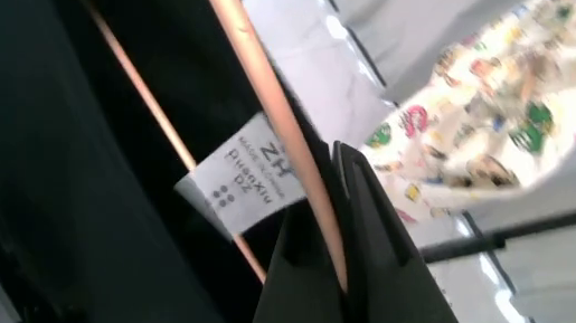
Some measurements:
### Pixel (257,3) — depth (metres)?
1.51 metres

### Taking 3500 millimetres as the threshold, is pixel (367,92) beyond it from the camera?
no

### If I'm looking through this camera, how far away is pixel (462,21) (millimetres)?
1239 millimetres

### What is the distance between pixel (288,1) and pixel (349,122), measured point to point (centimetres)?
60 centimetres

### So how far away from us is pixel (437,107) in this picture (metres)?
0.56 metres

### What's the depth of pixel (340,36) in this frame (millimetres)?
1628 millimetres

